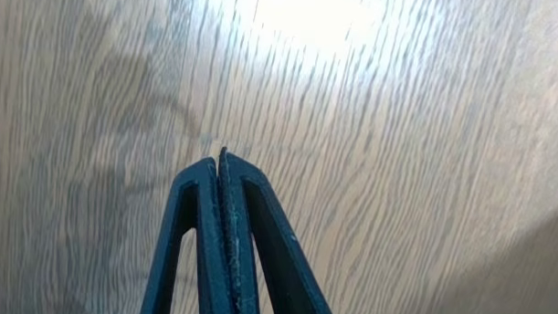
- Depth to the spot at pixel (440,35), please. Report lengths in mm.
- 490 millimetres.
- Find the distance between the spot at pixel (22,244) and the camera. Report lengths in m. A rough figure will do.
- 0.47 metres.
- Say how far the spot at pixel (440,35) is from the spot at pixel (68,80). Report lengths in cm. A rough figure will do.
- 30 centimetres.
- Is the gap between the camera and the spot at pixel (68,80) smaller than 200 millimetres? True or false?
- False.
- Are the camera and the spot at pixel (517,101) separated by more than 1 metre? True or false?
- False.
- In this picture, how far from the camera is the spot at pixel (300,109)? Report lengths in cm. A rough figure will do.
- 49 centimetres.
